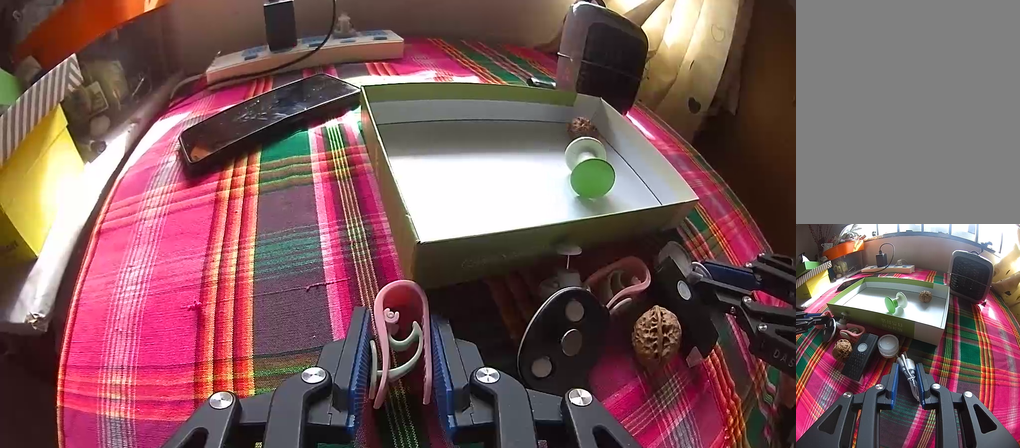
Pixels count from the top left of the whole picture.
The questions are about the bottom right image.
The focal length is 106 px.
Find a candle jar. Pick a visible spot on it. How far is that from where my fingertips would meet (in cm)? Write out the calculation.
Where the fingertips would meet: pixel (907, 368), depth ≈ 12.9 cm
Candle jar: pixel (888, 345), depth ≈ 13.1 cm
Ahead = object depth − fingertip depth = 13.1 − 12.9 = 0.2 cm
Right of the fingertips ≈ -2.3 cm
Down from the fingertips ≈ -2.9 cm
Distance = √(ahead² + right² + down²) = √(0.2² + (-2.3)² + (-2.9)²) = 3.7 cm
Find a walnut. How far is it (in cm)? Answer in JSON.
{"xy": [842, 350], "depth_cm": 12.0}
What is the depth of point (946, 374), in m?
0.122
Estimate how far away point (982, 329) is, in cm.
17.3
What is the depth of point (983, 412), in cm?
4.3
